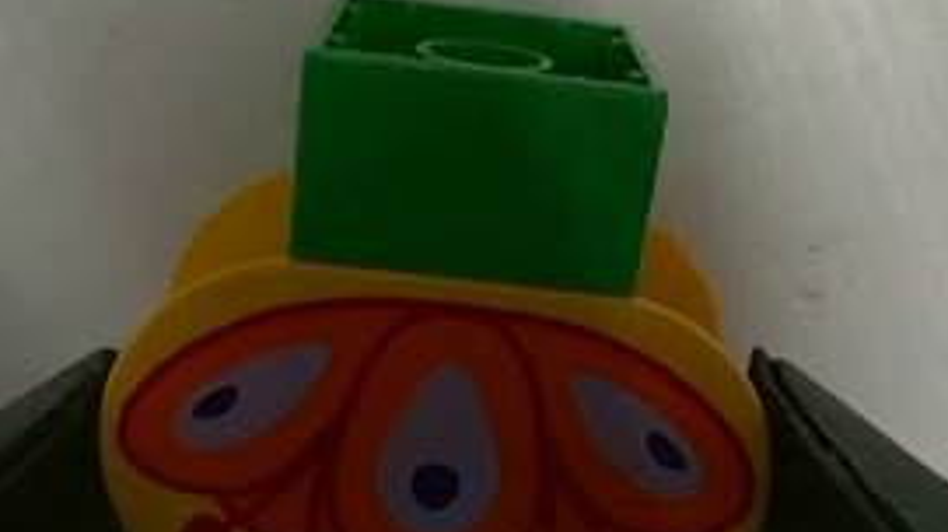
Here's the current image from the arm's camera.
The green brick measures 3.1 centimetres across.
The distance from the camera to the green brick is 11.6 centimetres.
